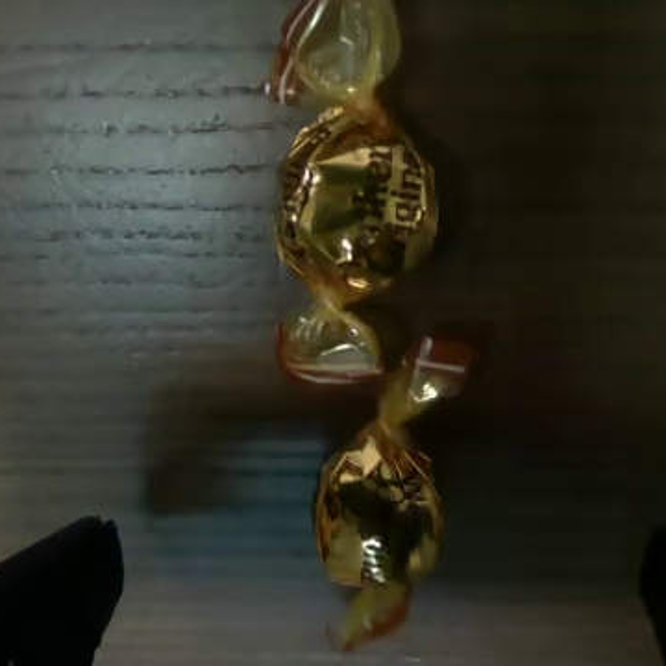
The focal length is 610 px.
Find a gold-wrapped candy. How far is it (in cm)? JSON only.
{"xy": [380, 511], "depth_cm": 9.5}
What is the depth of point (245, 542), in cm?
10.9
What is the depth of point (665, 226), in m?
0.094
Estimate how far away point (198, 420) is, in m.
0.102
